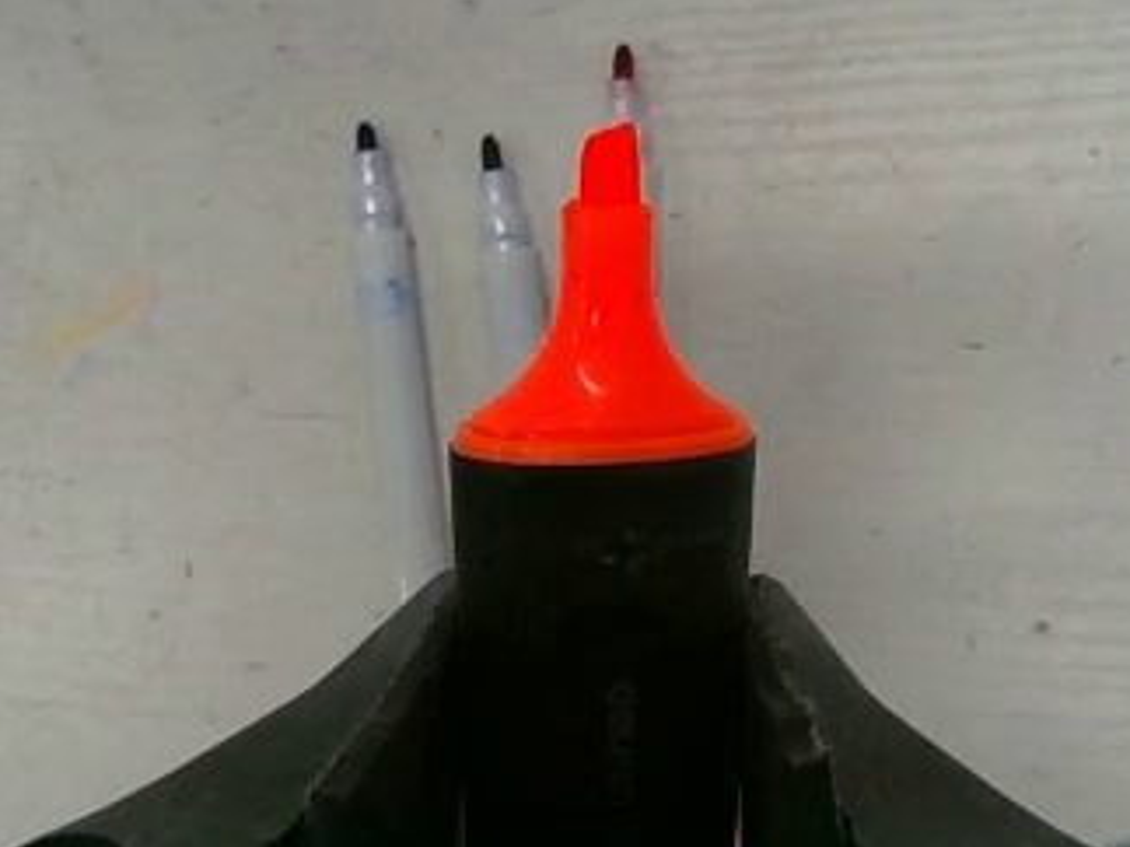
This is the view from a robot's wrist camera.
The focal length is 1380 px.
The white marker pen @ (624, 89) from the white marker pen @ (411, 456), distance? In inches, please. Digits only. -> 2.6
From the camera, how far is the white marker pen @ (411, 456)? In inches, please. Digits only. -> 8.7
